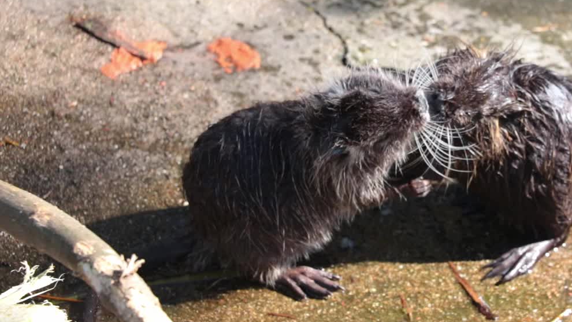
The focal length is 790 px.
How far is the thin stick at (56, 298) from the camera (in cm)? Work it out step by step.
Edge pixels: (38, 295), (81, 301)
Real size ≈ 15.2 cm
Apparent size = √((81 − 38)² + (301 − 295)²) = 43 px
Depth = focal length × real size ÷ apparent size = 790 × 15.2 ÷ 43 = 279.3 cm
